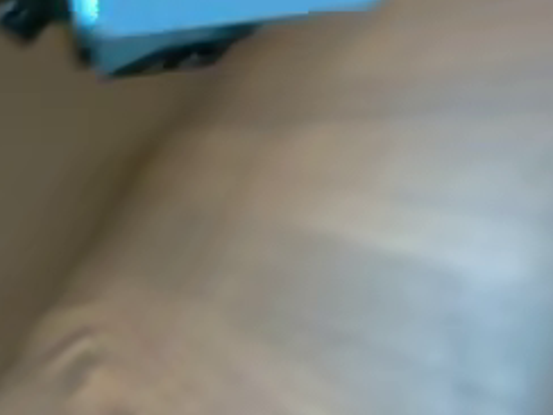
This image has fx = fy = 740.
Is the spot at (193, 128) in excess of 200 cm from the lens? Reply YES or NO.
NO.
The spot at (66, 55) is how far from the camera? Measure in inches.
39.2 in.
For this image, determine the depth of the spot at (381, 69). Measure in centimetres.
77.3 cm.
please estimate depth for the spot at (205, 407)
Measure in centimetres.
66.5 cm.
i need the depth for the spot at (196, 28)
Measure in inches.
11.2 in.
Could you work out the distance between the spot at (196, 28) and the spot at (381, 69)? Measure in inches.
20.2 in.
